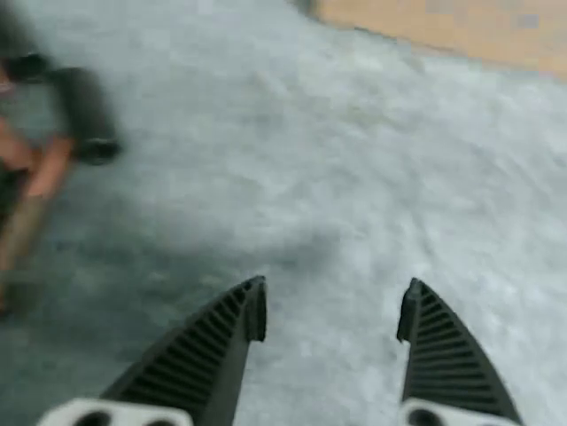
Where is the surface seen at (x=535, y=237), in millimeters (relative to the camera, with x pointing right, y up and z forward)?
(103, -10, 171)

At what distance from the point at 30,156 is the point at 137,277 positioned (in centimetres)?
6.2

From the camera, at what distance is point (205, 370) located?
0.089 metres

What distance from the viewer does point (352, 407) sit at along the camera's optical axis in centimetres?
14.4

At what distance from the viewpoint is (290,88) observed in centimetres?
17.7

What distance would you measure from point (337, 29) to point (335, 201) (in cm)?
8.6

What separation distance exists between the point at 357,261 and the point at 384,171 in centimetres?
4.1

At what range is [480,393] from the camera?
3.13 inches

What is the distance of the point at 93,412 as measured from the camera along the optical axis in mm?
69

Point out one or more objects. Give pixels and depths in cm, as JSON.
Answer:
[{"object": "black sleeve", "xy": [84, 115], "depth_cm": 15.3}]

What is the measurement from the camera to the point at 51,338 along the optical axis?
0.137 meters

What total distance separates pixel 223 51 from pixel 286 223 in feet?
0.271

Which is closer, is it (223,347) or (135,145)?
(223,347)

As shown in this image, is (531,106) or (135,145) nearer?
(135,145)

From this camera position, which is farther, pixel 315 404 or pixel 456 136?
pixel 456 136

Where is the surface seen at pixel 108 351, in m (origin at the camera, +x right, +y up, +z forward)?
(-0.064, -0.048, 0.138)

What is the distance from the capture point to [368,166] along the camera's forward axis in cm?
17.1

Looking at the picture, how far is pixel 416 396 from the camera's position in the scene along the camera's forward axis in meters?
0.081
